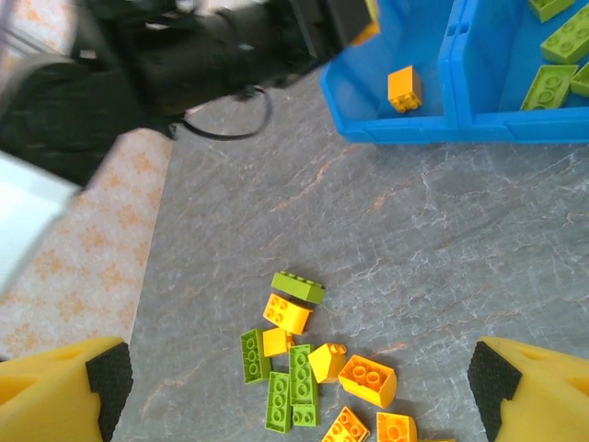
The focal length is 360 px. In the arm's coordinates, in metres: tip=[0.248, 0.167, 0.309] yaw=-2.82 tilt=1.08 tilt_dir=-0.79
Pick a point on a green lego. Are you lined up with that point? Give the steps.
Green lego: pixel (550, 87)
Spot straight below the gripper: (527, 380)
Error right in the image ≈ 0.088 m
Error up in the image ≈ 0.254 m
Image right, in the arm's axes = (cos(yaw), sin(yaw)) = (cos(-2.82), sin(-2.82)) = (-0.949, -0.316)
Image up, in the arm's axes = (-sin(yaw), cos(yaw)) = (0.316, -0.949)
Move = error right × image right + error up × image up = 0.088 × (-0.949, -0.316) + 0.254 × (0.316, -0.949) = (-0.003, -0.269) m
New position = tip + move = (0.248, 0.167) + (-0.003, -0.269) = (0.245, -0.102) m
Length of the move = √((-0.003)² + (-0.269)²) = 0.269 m
Lined up (within 0.02 m)? 0.269 ≥ 0.02, so no
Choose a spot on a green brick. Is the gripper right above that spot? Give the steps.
Green brick: pixel (256, 364)
Spot straight below the gripper: (527, 380)
Error right in the image ≈ -0.297 m
Error up in the image ≈ 0.025 m
Image right, in the arm's axes = (cos(yaw), sin(yaw)) = (cos(-2.82), sin(-2.82)) = (-0.949, -0.316)
Image up, in the arm's axes = (-sin(yaw), cos(yaw)) = (0.316, -0.949)
Move = error right × image right + error up × image up = -0.297 × (-0.949, -0.316) + 0.025 × (0.316, -0.949) = (0.290, 0.070) m
New position = tip + move = (0.248, 0.167) + (0.290, 0.070) = (0.538, 0.237) m
Length of the move = √(0.290² + 0.070²) = 0.298 m
Lined up (within 0.02 m)? 0.298 ≥ 0.02, so no
